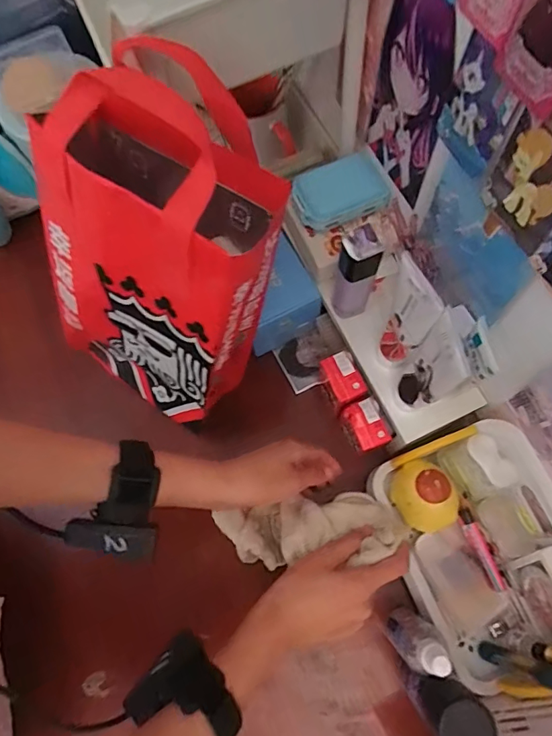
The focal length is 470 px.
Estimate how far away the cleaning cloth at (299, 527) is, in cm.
46.0
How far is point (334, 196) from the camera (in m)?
0.478
